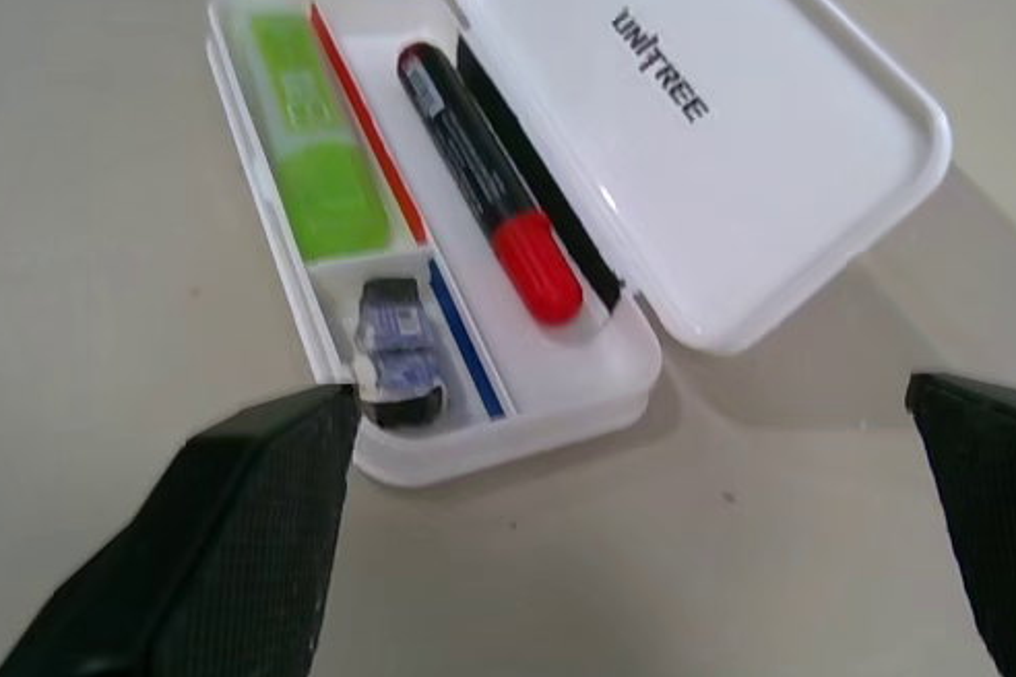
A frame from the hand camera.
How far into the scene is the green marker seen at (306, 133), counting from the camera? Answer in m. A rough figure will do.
approximately 0.25 m
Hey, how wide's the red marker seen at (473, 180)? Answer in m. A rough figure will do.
approximately 0.02 m
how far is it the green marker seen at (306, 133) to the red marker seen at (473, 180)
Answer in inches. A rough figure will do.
approximately 2 in
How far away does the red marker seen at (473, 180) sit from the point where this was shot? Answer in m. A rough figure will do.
approximately 0.26 m
